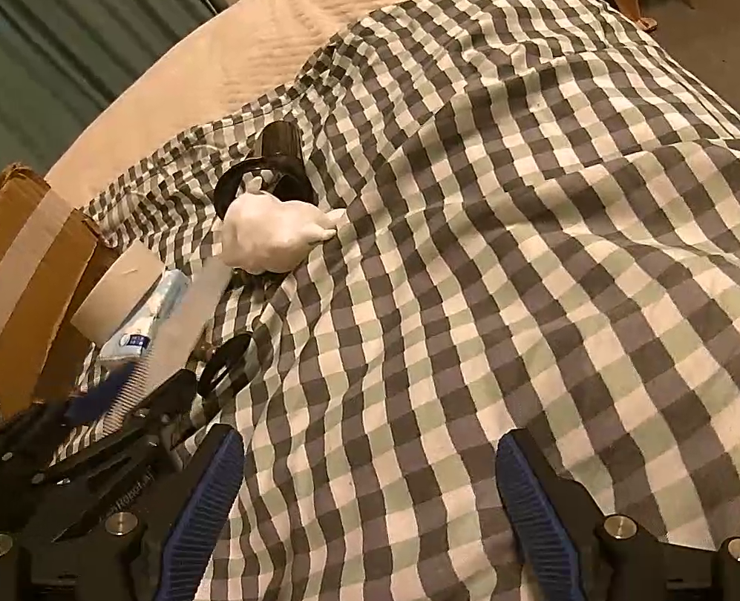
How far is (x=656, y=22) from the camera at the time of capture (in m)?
1.13

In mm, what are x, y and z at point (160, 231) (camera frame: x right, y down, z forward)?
(-188, -63, 380)

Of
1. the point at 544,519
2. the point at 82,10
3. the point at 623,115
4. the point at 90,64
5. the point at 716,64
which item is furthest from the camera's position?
the point at 90,64

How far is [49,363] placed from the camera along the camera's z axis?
0.30 metres

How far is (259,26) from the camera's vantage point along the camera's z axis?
0.41 m

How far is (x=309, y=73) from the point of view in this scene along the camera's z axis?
0.34 meters

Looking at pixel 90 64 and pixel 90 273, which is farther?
pixel 90 64

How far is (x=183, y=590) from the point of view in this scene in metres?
0.07

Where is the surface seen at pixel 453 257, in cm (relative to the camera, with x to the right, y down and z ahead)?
(3.3, -1.7, 18.3)

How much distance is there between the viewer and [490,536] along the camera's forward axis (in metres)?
0.10

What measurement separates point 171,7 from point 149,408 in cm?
234.5

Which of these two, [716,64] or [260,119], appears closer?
[260,119]

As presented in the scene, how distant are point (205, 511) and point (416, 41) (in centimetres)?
29.2

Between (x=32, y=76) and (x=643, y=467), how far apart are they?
8.514 ft

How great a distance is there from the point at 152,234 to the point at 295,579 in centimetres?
33.8

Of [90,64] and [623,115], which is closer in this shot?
[623,115]

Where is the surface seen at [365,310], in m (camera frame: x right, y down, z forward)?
(-0.002, 0.004, 0.198)

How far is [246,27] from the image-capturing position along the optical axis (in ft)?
1.40

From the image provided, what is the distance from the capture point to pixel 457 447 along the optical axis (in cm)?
12.2

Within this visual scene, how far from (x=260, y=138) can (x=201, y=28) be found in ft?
1.41

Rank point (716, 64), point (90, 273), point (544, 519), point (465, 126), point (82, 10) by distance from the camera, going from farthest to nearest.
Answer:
point (82, 10) > point (716, 64) > point (90, 273) > point (465, 126) > point (544, 519)

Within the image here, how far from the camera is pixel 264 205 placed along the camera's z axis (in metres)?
0.24

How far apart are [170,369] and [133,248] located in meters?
0.10
